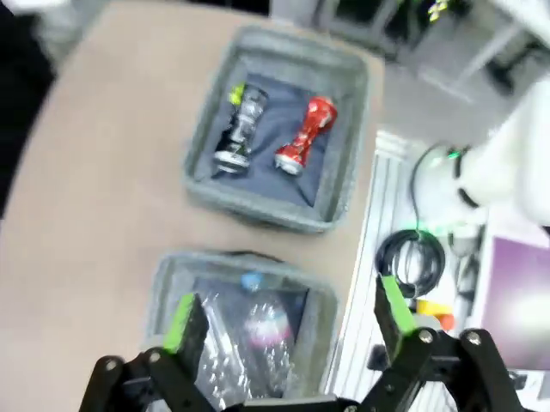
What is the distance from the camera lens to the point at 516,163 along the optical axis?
1.257 ft

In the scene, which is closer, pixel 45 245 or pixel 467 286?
pixel 45 245

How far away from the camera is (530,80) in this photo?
1.701 meters

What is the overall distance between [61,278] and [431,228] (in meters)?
0.720

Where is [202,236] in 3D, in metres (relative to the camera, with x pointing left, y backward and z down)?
(0.106, -0.446, 0.038)

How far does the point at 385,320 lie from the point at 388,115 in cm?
149.8

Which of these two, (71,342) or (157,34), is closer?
(71,342)

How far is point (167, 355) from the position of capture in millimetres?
101

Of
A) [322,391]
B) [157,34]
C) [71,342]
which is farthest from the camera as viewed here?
[157,34]

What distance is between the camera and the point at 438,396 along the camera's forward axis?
1.938ft

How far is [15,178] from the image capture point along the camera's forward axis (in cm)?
40.7

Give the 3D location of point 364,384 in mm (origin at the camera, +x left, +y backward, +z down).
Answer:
(-191, -573, 371)

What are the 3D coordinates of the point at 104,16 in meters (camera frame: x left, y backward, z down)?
(0.358, -0.494, -0.407)

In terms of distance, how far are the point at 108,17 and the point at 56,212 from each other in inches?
16.27

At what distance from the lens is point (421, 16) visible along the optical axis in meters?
1.556

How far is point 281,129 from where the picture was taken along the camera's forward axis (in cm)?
49.0

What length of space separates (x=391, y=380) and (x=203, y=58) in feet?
1.829

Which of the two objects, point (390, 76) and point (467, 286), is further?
point (390, 76)

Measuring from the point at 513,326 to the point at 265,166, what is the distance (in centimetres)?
68.1

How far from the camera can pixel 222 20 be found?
52.6 centimetres

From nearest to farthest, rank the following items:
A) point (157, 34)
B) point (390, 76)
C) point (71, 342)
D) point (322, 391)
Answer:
1. point (322, 391)
2. point (71, 342)
3. point (157, 34)
4. point (390, 76)

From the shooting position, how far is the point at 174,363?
0.320 feet

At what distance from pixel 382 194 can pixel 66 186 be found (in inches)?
24.35
